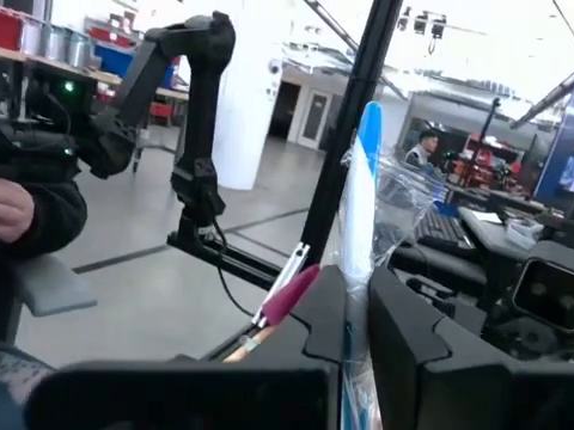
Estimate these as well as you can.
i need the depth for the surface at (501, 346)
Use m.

0.256

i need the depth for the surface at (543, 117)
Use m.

4.632

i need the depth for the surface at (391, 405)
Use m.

0.074

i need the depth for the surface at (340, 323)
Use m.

0.072

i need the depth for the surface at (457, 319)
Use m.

0.253

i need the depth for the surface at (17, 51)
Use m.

2.489

